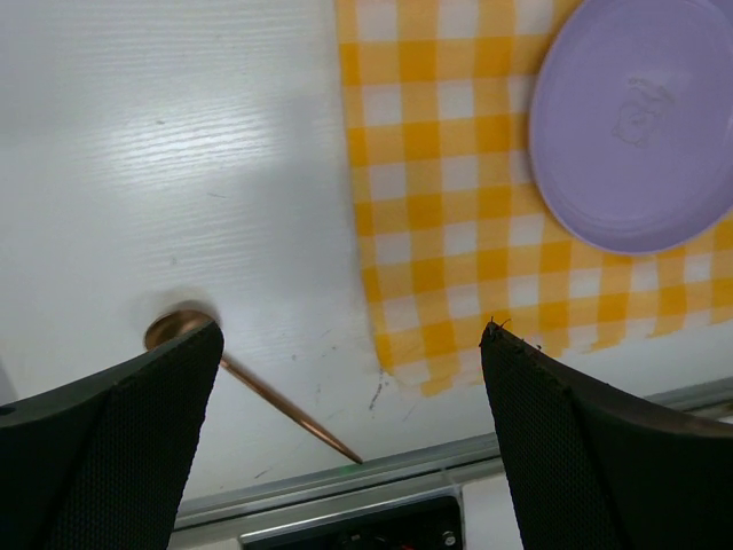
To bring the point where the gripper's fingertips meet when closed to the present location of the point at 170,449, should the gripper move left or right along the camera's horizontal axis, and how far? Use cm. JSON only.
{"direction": "left", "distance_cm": 4.3}

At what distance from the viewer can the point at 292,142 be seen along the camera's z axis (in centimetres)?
30.1

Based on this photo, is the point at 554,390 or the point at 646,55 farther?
the point at 646,55

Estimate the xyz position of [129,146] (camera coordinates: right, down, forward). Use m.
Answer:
(-0.151, -0.085, 0.286)

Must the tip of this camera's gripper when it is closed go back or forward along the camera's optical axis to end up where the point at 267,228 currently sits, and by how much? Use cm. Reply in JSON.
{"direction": "forward", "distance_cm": 16.7}

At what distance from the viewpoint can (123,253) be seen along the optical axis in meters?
0.306

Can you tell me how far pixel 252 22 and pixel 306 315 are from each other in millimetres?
199

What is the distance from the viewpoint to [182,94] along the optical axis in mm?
281

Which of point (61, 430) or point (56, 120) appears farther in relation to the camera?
point (56, 120)

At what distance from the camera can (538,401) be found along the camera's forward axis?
98mm

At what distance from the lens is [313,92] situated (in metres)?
0.293

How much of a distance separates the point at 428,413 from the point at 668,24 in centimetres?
33.9

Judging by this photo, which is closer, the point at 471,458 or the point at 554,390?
the point at 554,390

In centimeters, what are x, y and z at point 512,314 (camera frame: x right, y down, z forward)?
(11.7, 2.8, 35.9)

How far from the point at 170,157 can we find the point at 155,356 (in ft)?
0.724

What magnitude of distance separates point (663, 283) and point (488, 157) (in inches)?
7.56

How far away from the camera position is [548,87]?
0.990ft

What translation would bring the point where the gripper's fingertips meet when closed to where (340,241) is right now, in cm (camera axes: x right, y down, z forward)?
(-1.3, -4.4, 17.8)

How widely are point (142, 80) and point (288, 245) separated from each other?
0.137 meters

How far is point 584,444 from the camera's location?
0.077m

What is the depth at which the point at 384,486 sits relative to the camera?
1.341 feet

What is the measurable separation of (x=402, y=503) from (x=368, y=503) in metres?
0.032

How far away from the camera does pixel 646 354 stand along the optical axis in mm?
406

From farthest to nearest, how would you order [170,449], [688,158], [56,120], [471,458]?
[471,458] > [688,158] > [56,120] > [170,449]

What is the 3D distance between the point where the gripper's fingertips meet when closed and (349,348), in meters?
0.210

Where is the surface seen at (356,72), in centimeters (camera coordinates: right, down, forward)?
(-0.6, -13.1, 28.5)

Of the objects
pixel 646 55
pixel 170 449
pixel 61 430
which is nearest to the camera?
pixel 61 430
